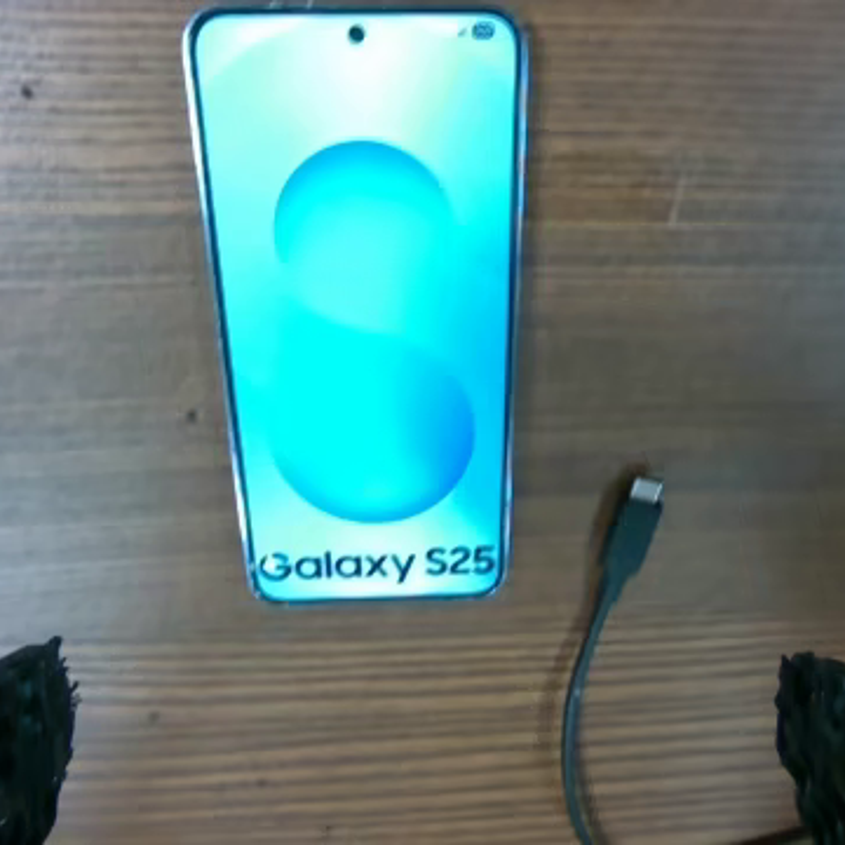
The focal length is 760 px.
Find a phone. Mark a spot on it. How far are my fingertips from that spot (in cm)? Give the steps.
Where the fingertips would meet: pixel (433, 694), depth ≈ 9.5 cm
Phone: pixel (357, 104), depth ≈ 16.0 cm
Ahead = object depth − fingertip depth = 16.0 − 9.5 = 6.5 cm
Right of the fingertips ≈ -1.7 cm
Down from the fingertips ≈ -10.1 cm
Distance = √(ahead² + right² + down²) = √(6.5² + (-1.7)² + (-10.1)²) = 12.1 cm
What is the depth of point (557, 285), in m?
0.188
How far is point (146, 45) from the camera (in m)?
0.160
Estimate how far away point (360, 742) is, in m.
0.243
